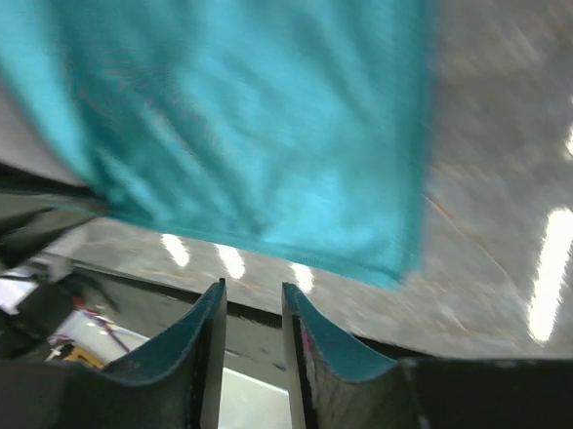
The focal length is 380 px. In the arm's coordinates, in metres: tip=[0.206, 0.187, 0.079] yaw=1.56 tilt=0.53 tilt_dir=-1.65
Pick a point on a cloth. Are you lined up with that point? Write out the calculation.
Cloth: at (253, 126)
Where the gripper would land: (322, 190)
Error right in the image ≈ -0.038 m
Error up in the image ≈ 0.026 m
Image right, in the arm's axes = (cos(yaw), sin(yaw)) = (cos(1.56), sin(1.56)) = (0.011, 1.000)
Image up, in the arm's axes = (-sin(yaw), cos(yaw)) = (-1.000, 0.011)
Move = error right × image right + error up × image up = -0.038 × (0.011, 1.000) + 0.026 × (-1.000, 0.011) = (-0.026, -0.038) m
Goal = tip + move = (0.206, 0.187) + (-0.026, -0.038) = (0.180, 0.149) m
Distance to move = √((-0.026)² + (-0.038)²) = 0.046 m
Lined up (within 0.02 m)? 0.046 ≥ 0.02, so no
